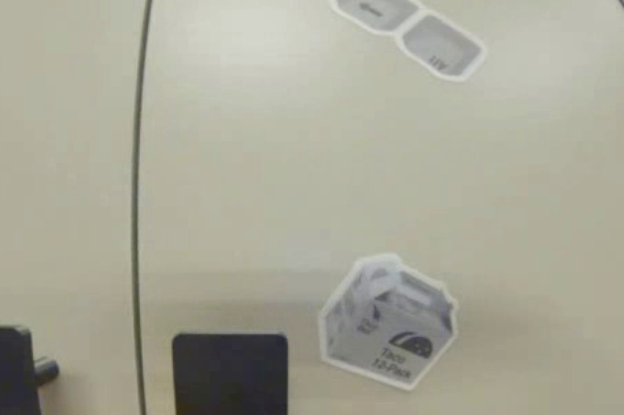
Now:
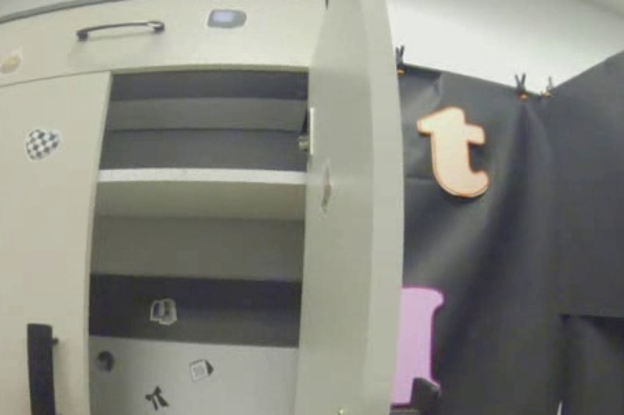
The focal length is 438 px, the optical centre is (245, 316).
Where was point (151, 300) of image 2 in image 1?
hidden
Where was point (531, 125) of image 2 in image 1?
hidden
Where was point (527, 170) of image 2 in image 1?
hidden
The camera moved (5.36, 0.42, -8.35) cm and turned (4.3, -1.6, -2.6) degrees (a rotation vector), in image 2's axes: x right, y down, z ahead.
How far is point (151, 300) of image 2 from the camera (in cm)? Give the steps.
In image 1: hidden, so can't triangulate
Estimated depth ~ 43.4 cm
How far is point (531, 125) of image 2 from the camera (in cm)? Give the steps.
In image 1: hidden, so can't triangulate
Estimated depth ~ 55.6 cm
